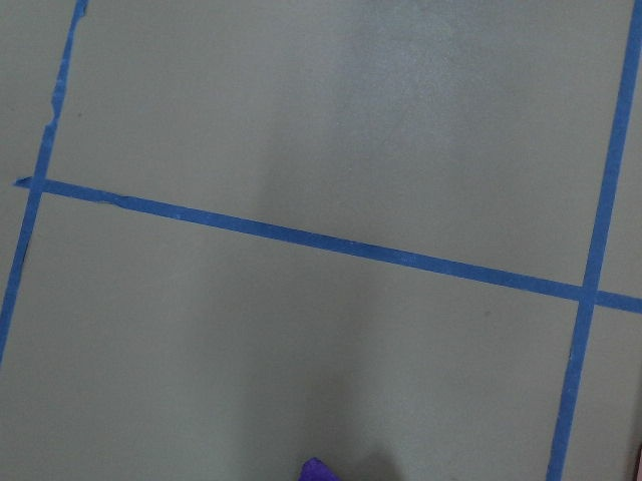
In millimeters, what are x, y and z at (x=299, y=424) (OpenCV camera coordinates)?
(-16, 129, 322)

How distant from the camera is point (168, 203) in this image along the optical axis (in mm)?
339

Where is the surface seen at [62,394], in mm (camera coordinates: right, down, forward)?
(-189, 113, 337)

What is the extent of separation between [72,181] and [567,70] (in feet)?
1.194

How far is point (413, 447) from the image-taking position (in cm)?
31.4

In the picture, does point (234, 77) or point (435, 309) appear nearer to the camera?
point (435, 309)

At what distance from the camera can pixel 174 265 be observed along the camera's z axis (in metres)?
0.336

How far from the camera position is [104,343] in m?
0.337

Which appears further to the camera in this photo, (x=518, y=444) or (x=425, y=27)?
(x=425, y=27)

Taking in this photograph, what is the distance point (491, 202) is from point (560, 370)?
12.1 centimetres

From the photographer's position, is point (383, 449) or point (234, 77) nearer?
point (383, 449)

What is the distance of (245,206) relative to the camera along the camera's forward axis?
0.334 metres

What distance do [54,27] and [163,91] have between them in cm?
10.3

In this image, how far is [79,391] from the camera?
336 mm

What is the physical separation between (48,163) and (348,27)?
24.5cm

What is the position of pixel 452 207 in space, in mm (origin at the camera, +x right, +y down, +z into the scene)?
(90, -22, 321)

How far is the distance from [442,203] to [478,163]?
0.122ft

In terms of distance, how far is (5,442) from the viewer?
0.339m

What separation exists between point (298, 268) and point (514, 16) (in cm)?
23.3

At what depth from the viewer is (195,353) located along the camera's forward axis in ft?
1.086

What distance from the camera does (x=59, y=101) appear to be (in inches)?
13.80
